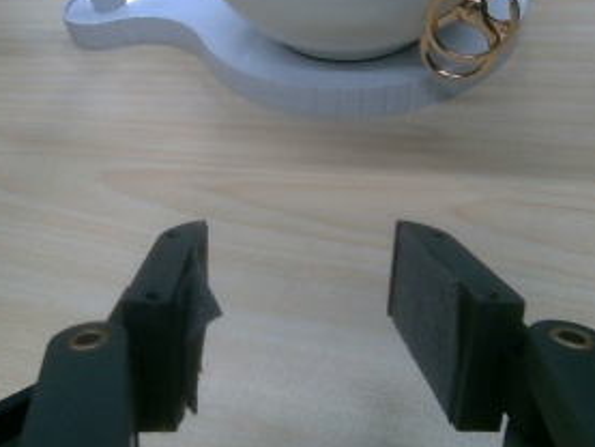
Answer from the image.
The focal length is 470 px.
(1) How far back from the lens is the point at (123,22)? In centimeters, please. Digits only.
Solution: 26
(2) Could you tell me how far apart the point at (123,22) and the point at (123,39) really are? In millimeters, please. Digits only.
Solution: 10
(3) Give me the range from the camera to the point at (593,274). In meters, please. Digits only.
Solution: 0.15
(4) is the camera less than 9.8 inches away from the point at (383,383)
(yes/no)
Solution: yes
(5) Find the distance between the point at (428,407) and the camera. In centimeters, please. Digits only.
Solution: 13
